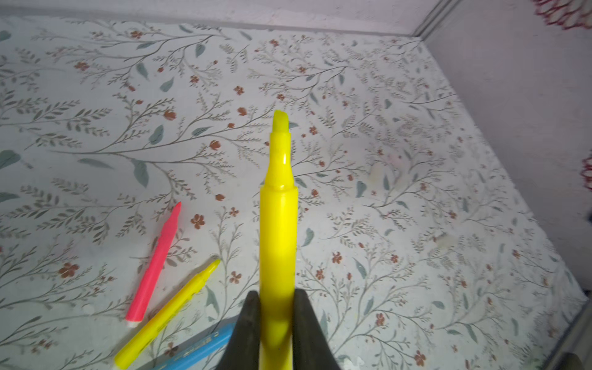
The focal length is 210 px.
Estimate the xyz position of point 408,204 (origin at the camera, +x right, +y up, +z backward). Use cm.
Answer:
(23.6, -3.7, -37.7)

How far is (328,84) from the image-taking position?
42.3cm

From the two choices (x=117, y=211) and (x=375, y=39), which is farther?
(x=375, y=39)

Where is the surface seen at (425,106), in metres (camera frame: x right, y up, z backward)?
(0.358, 0.174, -0.504)

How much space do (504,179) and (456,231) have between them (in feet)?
0.83

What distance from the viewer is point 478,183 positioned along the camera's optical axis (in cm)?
46.1

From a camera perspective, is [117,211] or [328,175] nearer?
[117,211]

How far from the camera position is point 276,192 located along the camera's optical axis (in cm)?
7.6

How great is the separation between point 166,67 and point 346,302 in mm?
418

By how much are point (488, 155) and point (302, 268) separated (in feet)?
1.85

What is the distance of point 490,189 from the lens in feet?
1.53

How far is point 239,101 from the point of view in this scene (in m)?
0.34

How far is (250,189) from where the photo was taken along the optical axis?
296 millimetres

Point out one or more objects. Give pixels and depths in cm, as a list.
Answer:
- yellow pen (277,224): 7.8 cm
- tabletop (416,224): 36.7 cm

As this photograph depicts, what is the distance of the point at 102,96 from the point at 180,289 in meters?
0.26

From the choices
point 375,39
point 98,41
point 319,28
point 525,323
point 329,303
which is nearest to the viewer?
point 329,303

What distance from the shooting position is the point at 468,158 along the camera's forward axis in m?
0.48

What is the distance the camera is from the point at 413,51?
58.1 centimetres
